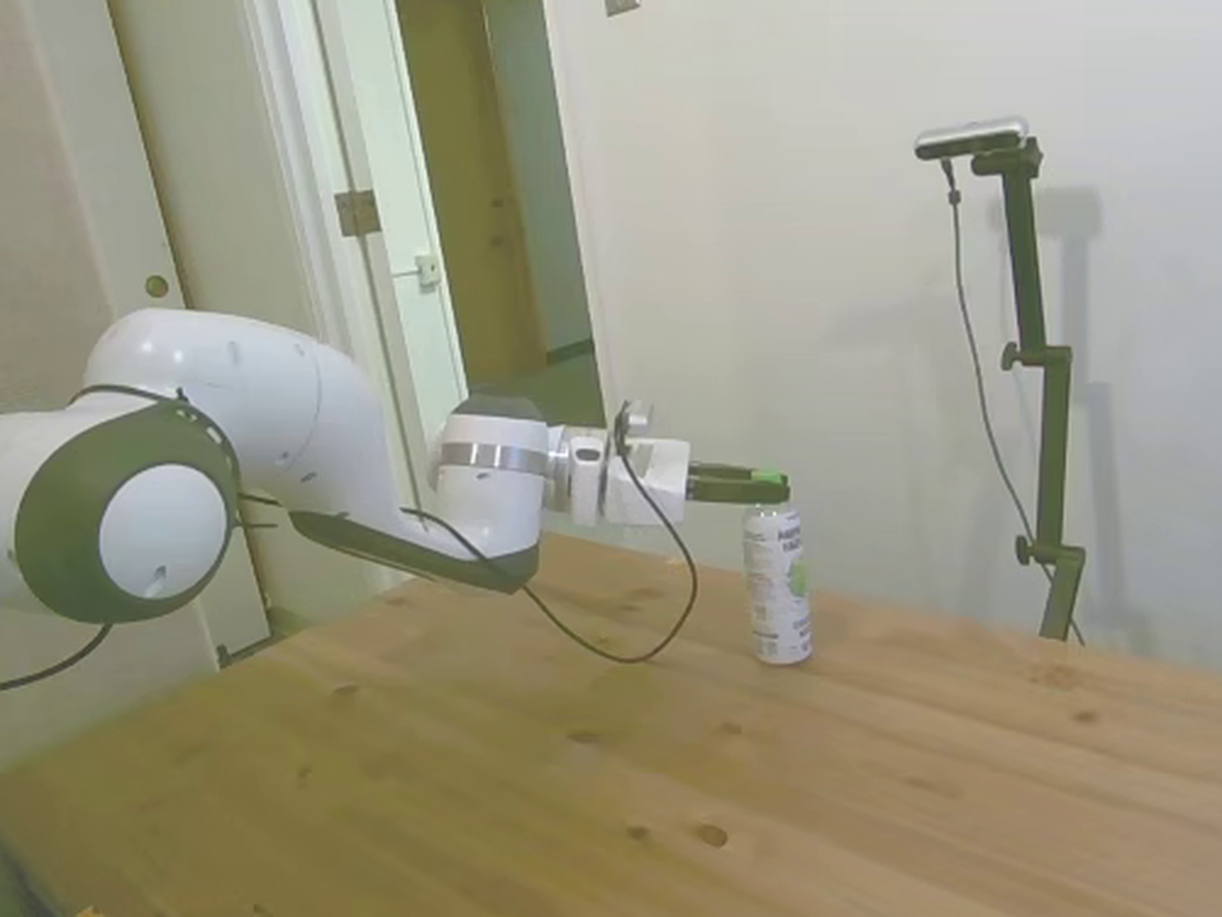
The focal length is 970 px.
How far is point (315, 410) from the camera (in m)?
0.667
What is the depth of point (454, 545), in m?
0.802
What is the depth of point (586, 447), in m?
0.917
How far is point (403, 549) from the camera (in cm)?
75.8
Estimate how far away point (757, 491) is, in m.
0.937
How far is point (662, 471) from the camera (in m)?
0.915
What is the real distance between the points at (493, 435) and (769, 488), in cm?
27.5
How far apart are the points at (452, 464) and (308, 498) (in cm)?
17.1
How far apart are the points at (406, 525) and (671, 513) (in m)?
0.235
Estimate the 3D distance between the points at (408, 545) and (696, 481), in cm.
28.7
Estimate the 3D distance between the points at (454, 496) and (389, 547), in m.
0.101
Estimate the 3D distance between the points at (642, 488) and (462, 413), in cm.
17.3
